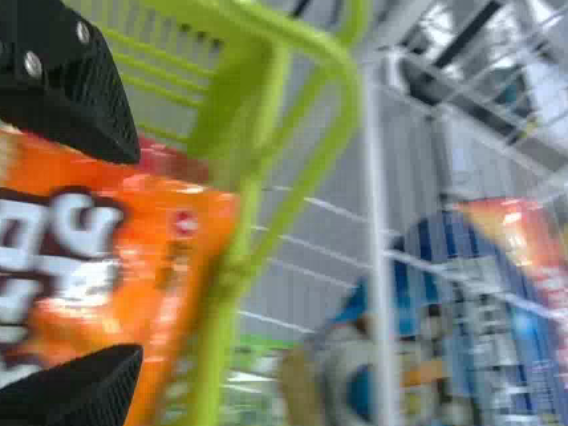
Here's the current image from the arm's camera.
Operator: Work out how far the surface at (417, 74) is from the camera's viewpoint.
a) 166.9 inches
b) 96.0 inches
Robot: b) 96.0 inches
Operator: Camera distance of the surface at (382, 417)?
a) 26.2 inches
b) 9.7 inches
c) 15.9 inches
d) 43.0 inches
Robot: b) 9.7 inches
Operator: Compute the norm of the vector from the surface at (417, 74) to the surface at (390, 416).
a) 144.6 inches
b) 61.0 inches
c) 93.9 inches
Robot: c) 93.9 inches
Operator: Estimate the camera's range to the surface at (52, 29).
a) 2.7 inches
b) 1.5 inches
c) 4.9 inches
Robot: c) 4.9 inches
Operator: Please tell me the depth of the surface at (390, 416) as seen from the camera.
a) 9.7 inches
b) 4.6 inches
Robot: a) 9.7 inches
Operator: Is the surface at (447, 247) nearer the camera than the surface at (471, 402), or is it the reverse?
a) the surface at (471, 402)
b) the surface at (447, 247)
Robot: a) the surface at (471, 402)
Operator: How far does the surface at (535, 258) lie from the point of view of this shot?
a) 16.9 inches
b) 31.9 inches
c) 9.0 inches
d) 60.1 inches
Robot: a) 16.9 inches
